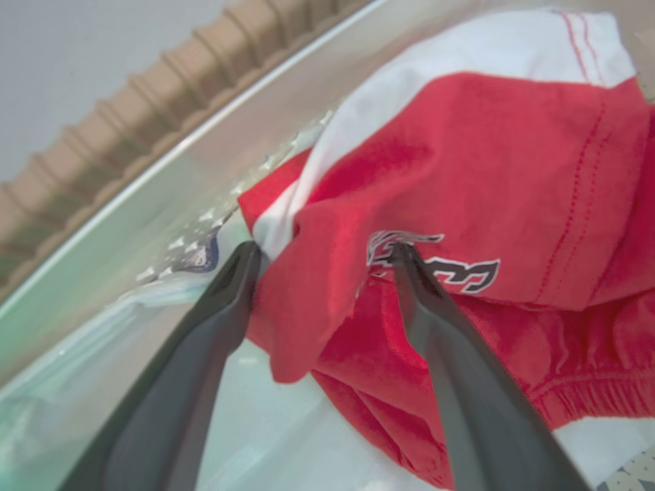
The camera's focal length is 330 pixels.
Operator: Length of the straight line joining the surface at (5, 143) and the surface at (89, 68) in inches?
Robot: 2.8
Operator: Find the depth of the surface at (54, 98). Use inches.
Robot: 7.9
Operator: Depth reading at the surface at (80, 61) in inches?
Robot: 8.1
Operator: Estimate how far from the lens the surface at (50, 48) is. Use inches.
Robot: 8.0
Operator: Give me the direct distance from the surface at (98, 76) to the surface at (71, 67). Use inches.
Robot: 0.7
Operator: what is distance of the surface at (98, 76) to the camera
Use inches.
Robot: 8.2
